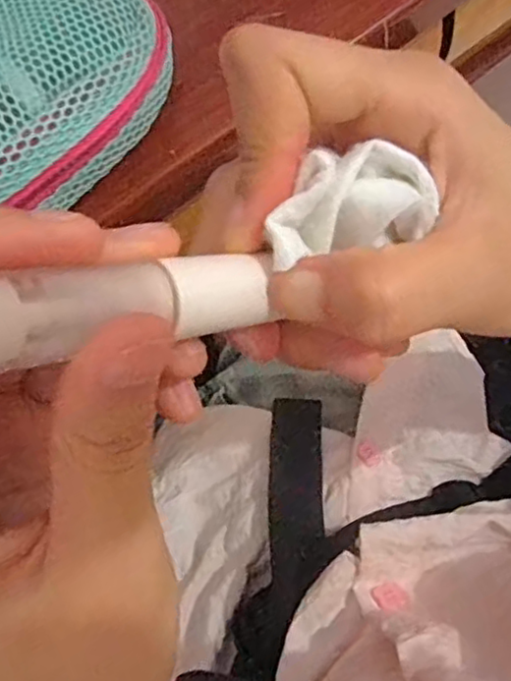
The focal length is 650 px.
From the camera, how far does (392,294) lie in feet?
0.392

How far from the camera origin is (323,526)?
38.4cm

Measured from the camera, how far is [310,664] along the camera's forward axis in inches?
13.03

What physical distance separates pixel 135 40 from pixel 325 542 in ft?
0.909

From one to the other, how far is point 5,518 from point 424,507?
31.7 cm

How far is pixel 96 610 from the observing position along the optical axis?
12.6 cm

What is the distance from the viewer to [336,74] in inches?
5.05

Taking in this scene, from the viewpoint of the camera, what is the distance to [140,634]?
13.2cm

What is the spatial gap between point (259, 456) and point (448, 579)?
0.451ft

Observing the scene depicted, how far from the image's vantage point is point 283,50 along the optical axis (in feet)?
0.408

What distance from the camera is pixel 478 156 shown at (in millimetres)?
140

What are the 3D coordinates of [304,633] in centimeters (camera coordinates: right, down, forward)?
(2.6, 14.5, 33.9)

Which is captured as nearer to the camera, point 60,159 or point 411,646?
point 60,159

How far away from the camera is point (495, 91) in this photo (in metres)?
1.134

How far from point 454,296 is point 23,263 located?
80mm

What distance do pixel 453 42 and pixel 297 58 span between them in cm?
35.0

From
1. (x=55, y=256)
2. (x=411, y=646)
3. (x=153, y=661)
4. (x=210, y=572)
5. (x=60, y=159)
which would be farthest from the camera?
(x=210, y=572)

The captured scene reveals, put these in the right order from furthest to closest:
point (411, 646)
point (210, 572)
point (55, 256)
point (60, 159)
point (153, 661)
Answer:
point (210, 572) > point (411, 646) > point (60, 159) > point (153, 661) > point (55, 256)

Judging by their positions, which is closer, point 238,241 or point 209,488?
point 238,241

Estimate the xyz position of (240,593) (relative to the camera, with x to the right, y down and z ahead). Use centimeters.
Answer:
(-0.6, 14.2, 38.8)

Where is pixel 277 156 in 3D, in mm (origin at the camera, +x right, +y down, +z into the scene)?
(5, -38, 132)

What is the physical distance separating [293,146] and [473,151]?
0.042 metres

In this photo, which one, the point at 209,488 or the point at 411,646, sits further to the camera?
the point at 209,488
